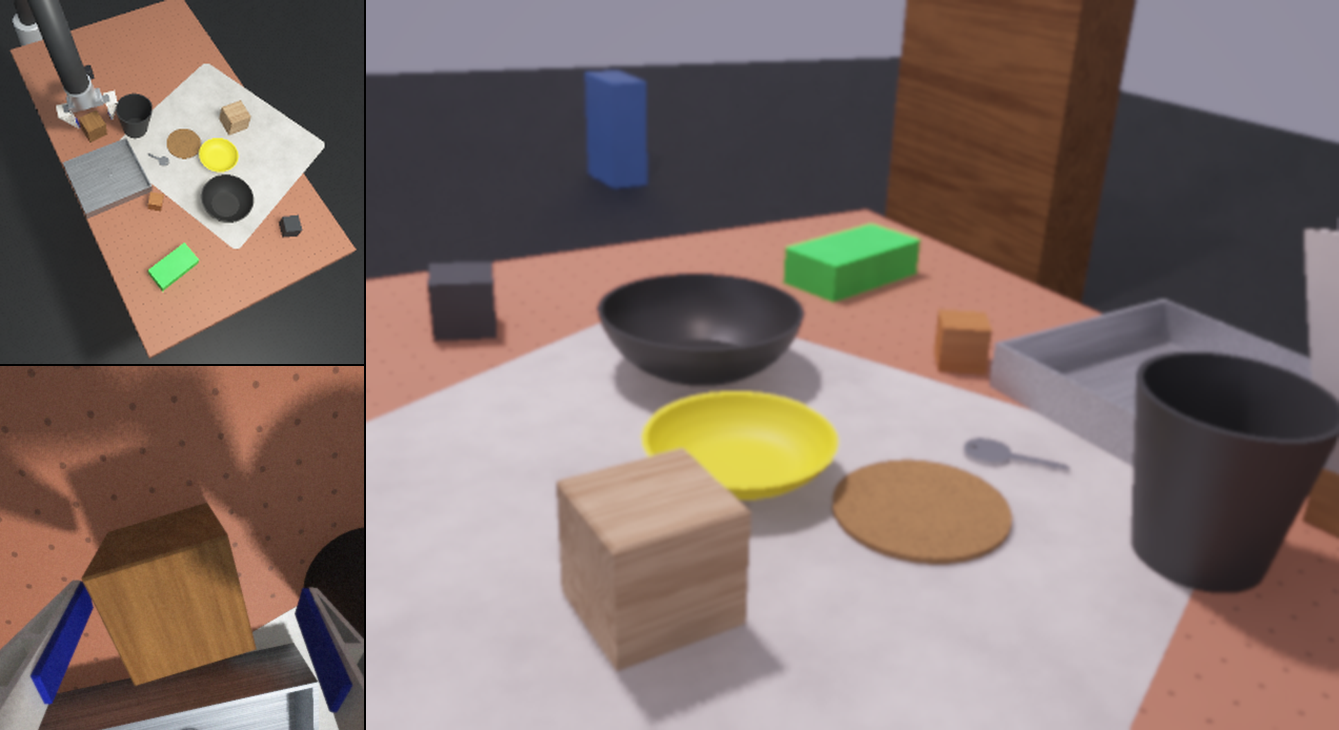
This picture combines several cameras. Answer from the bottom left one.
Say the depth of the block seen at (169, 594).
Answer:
98 mm
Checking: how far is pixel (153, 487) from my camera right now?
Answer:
134 mm
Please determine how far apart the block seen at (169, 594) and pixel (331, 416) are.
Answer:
108 mm
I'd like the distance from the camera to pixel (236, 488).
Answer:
136 mm
